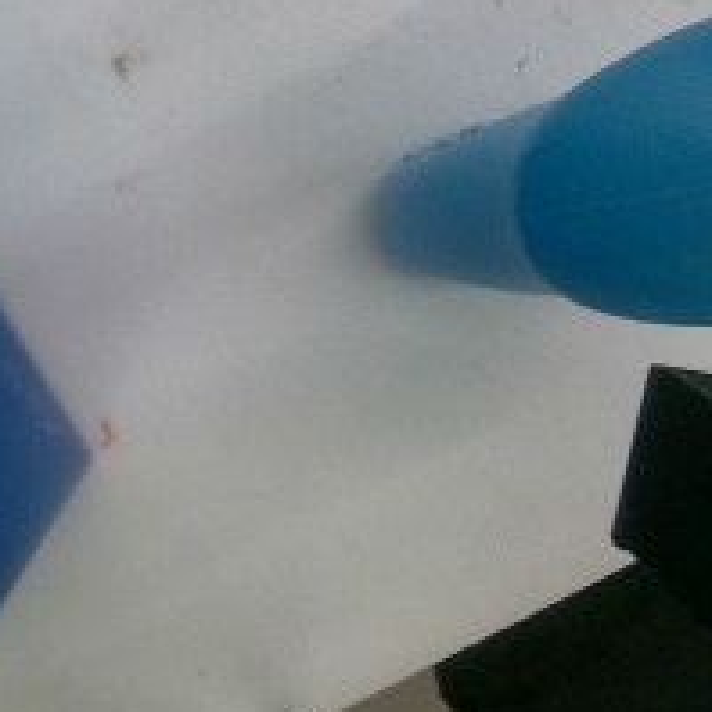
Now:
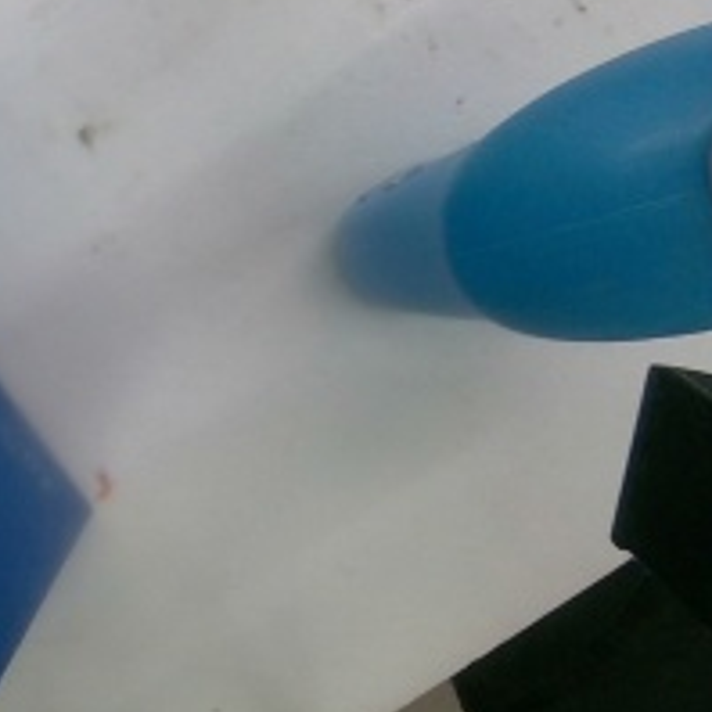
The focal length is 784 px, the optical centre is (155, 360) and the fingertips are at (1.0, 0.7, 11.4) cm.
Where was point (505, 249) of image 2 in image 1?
[585, 214]
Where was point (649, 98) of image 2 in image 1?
out of view
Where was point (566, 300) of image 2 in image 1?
[650, 274]
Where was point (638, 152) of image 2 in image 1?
out of view
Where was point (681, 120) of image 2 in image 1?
out of view
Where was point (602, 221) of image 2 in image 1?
[706, 189]
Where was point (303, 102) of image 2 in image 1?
[355, 49]
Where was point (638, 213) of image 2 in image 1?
out of view
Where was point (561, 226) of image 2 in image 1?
[656, 192]
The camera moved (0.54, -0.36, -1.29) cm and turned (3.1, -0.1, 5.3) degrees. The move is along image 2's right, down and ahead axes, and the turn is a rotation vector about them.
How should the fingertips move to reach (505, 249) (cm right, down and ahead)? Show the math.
In image 1: (585, 214)
Lens distortion: small
Without the rotation = (585, 214) rotated by (-3.1, 0.1, -5.3) degrees = (569, 219)
Disparity in x = 569 − 505 = 64 px
Pixels from centre = 569 − 155 = 414 px
Depth = (focal length × move right − pixels from centre × move ahead) ÷ disparity = (784 × 0.54 − 414 × (-1.29)) ÷ 64 = (423.36 − (-534.06)) ÷ 64 = 957.42 ÷ 64 = 15.0 cm
Right of the camera = (x − centre x) × depth ÷ focal length = (505 − 155) × 15.0 ÷ 784 = 6.7 cm
Down from the camera = (y − centre y) × depth ÷ focal length = (249 − 360) × 15.0 ÷ 784 = -2.1 cm
Offset = (right, down, depth) − fingertips = (6.7, -2.1, 15.0) − (1.0, 0.7, 11.4) = (5.7, -2.8, 3.6) cm
Is that point where the fingertips would close? no
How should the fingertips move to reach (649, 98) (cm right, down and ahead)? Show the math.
In image 1: out of view, so can't triangulate
Estimated depth ≈ 12.9 cm
Right of the camera = (x − centre x) × depth ÷ focal length = (649 − 155) × 12.9 ÷ 784 = 8.1 cm
Down from the camera = (y − centre y) × depth ÷ focal length = (98 − 360) × 12.9 ÷ 784 = -4.3 cm
Offset = (right, down, depth) − fingertips = (8.1, -4.3, 12.9) − (1.0, 0.7, 11.4) = (7.1, -5.0, 1.5) cm
Is that point where the fingertips would close? no
